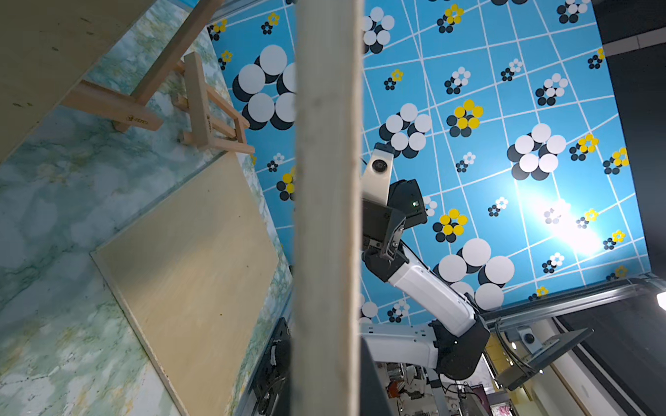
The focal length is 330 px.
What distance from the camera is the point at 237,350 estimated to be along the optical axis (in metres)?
0.614

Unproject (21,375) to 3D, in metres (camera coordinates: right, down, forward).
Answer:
(-0.262, 0.130, 0.287)

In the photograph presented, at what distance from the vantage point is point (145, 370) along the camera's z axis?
16.19 inches

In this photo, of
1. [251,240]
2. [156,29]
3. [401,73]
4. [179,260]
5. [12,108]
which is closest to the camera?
[12,108]

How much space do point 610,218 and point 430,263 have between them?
0.463 meters

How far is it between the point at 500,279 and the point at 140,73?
3.208 feet

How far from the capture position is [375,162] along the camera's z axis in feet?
1.577

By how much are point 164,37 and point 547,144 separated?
3.029 ft

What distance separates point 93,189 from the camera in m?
0.390

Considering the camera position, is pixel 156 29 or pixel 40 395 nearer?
pixel 40 395

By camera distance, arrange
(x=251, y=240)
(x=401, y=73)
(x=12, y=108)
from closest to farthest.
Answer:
(x=12, y=108) → (x=251, y=240) → (x=401, y=73)

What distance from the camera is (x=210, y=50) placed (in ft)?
2.716

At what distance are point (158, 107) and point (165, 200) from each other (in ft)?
0.534

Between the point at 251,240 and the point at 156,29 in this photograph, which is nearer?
the point at 156,29

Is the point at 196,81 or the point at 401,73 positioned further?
the point at 401,73

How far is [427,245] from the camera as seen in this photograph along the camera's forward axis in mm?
956

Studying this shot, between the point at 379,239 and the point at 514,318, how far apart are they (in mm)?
656

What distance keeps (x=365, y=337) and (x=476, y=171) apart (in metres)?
0.500

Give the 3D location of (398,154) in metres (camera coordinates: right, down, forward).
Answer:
(0.178, -0.140, 0.899)

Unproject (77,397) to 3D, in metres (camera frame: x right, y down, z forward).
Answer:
(-0.243, 0.167, 0.329)

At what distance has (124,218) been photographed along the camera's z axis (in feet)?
1.404

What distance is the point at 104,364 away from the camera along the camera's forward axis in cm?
36.2

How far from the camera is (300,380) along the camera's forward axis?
0.179 feet
